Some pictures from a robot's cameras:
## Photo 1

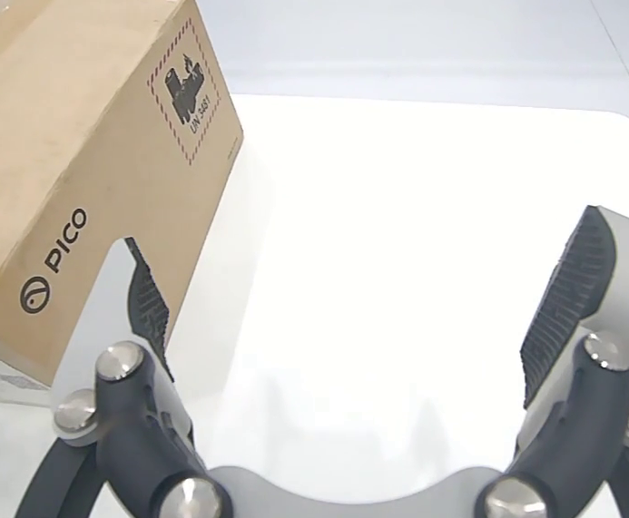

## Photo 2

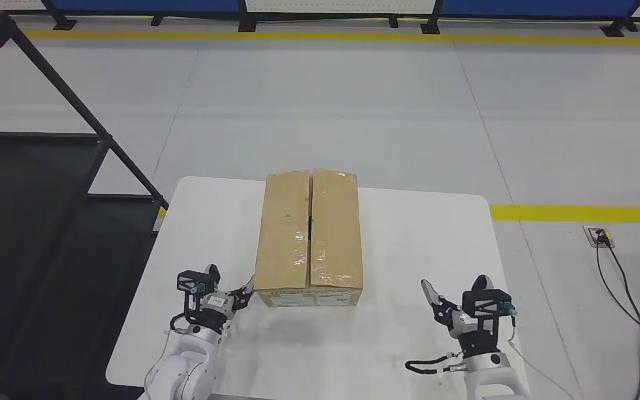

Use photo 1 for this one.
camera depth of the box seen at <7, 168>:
25.3cm
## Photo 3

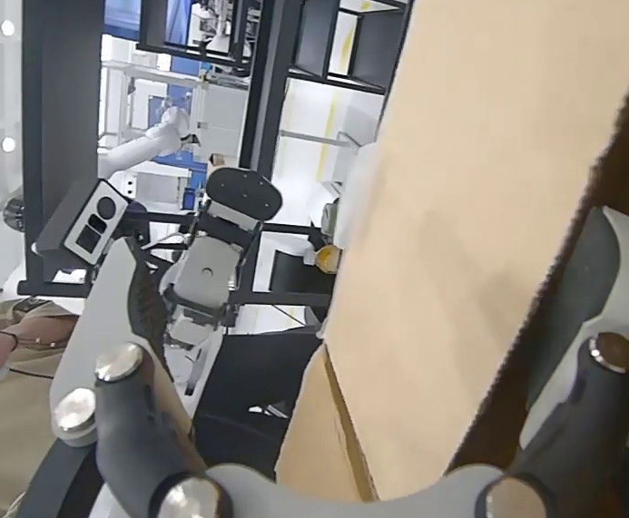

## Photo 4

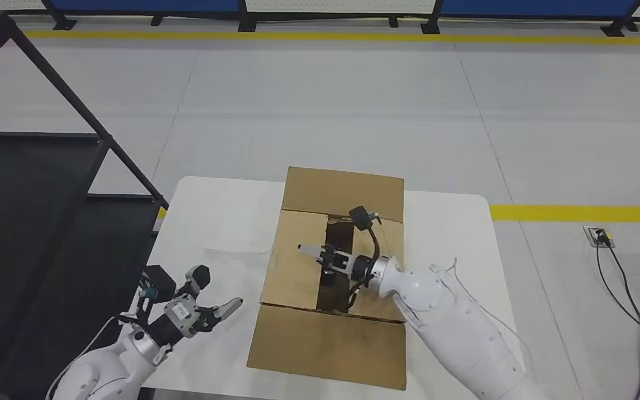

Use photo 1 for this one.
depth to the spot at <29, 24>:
33.9cm
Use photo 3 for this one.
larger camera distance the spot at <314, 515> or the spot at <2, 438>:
The spot at <2, 438>
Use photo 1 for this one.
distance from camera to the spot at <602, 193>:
37.4cm
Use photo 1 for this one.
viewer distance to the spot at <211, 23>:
186.2cm
